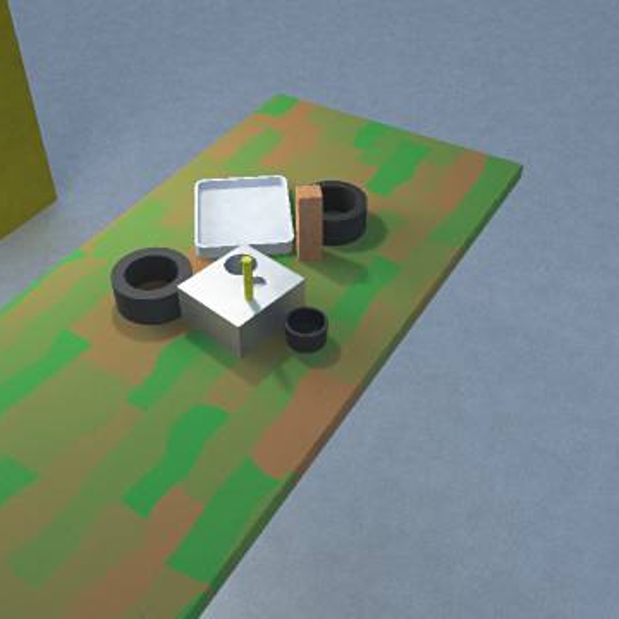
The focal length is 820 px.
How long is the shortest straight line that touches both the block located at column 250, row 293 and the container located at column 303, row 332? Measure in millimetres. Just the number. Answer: 10
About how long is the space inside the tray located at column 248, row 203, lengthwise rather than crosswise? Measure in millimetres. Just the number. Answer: 172
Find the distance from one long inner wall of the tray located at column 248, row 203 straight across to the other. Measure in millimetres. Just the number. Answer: 141
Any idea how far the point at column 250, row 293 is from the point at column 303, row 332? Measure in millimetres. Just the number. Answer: 95
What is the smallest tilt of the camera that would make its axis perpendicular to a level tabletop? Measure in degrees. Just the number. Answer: 47
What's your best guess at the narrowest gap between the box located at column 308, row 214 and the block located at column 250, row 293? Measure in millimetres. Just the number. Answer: 74
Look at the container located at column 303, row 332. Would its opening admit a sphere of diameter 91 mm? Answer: no
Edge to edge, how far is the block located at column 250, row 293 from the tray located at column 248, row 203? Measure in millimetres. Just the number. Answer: 45
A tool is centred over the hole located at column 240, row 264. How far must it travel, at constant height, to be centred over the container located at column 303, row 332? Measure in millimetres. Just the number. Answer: 125
